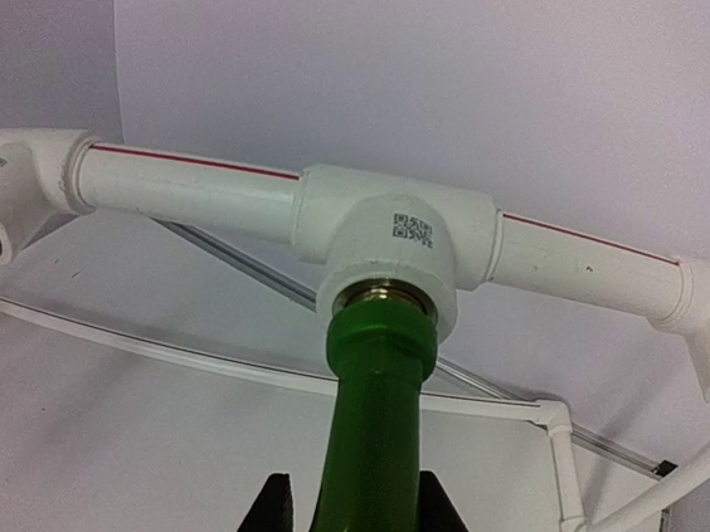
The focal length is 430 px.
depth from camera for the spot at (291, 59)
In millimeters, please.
497 millimeters
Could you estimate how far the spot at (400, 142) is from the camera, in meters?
0.483 meters
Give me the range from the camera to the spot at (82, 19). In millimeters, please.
570 millimeters
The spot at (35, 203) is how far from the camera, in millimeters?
123 millimeters
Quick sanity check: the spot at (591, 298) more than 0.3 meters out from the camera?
No
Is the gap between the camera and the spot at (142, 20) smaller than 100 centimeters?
Yes
